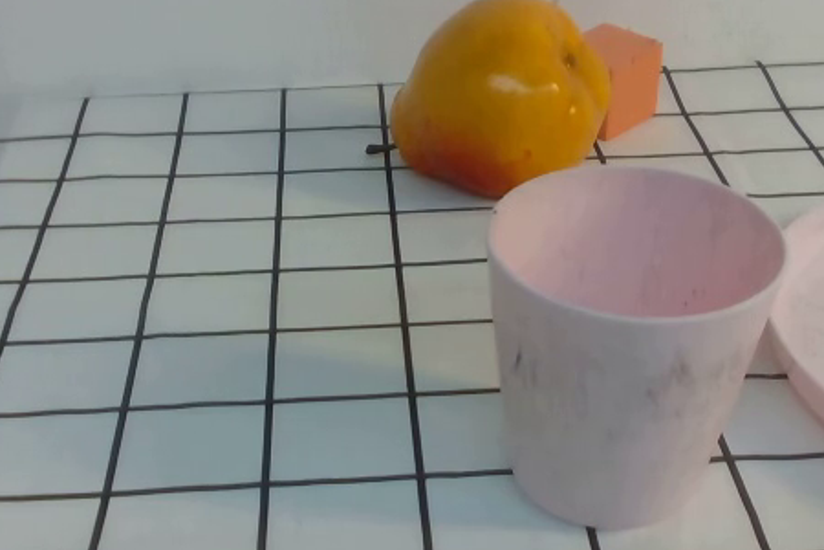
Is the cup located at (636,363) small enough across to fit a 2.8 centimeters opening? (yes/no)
No

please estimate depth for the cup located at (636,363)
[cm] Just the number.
27.3

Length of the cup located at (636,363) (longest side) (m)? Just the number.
0.103

